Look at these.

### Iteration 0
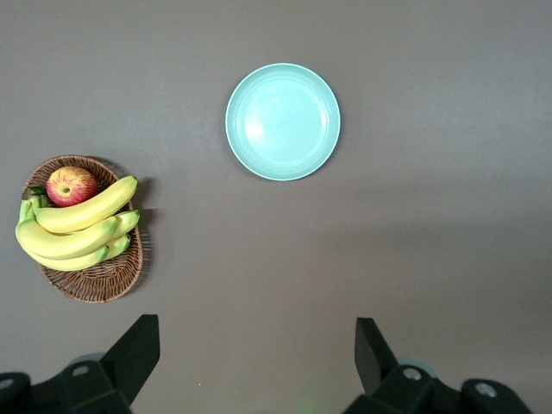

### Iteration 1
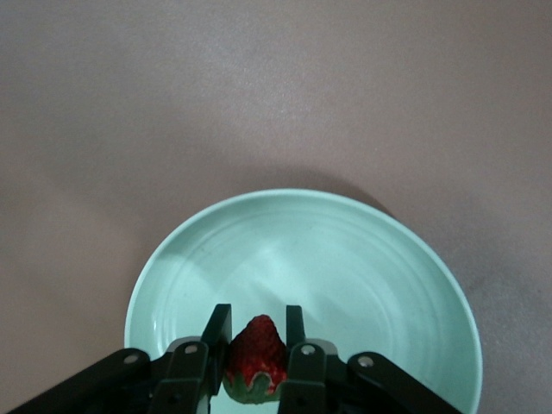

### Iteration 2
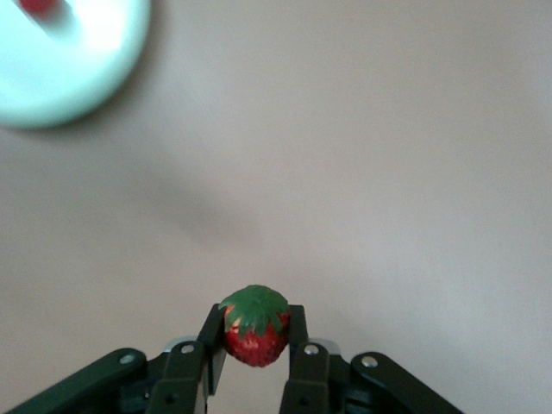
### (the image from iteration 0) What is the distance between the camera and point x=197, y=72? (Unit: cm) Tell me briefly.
Close to 59.1 cm.

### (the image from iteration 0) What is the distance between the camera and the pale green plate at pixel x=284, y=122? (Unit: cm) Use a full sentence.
The pale green plate at pixel x=284, y=122 sits about 59.6 cm away.

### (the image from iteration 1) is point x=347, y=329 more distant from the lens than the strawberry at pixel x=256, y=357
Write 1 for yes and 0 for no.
1

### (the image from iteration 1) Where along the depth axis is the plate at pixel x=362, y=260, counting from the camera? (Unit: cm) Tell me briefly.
Around 19.0 cm.

